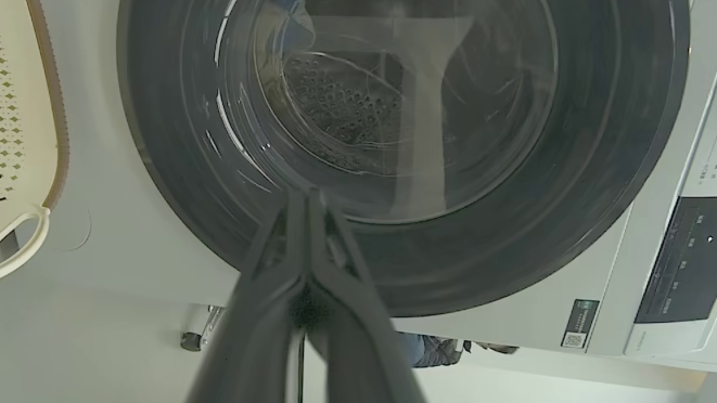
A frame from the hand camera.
Input: How far off is point <354, 44> from whoever took this picture?
A: 28 inches
B: 19 inches
C: 13 inches
Output: B
Input: how far away is point <219, 127> from the camera in this shot
A: 36 inches
B: 68 inches
C: 10 inches
D: 19 inches
Output: D
Input: So which is further, point <151, 234> or point <195, 25>?
A: point <195, 25>
B: point <151, 234>
Output: B
Input: What distance is point <609, 153> from the camera at?
A: 10 inches
B: 6 inches
C: 18 inches
Output: C
Input: If I'm looking through this camera, how far away is point <255, 191>?
A: 33 inches
B: 53 inches
C: 21 inches
Output: C
Input: Find the distance between point <567, 38> and the camera.
A: 17 inches
B: 12 inches
C: 8 inches
D: 26 inches
Output: A
Input: Let me check the distance from point <567, 38> to point <255, 191>.
A: 7 inches
B: 23 inches
C: 12 inches
D: 43 inches
Output: C
Input: How far from point <609, 153> is point <219, 127>?
A: 13 inches
B: 27 inches
Output: A
